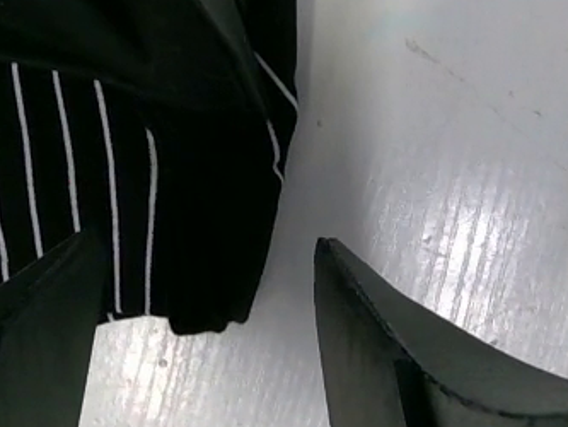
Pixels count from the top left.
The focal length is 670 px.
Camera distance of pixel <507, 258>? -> 18.7cm
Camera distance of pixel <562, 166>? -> 18.3cm
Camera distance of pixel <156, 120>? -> 18.2cm
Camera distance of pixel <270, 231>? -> 18.8cm
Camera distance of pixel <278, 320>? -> 19.4cm
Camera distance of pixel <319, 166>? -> 18.7cm
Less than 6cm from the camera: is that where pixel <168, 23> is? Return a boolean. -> false
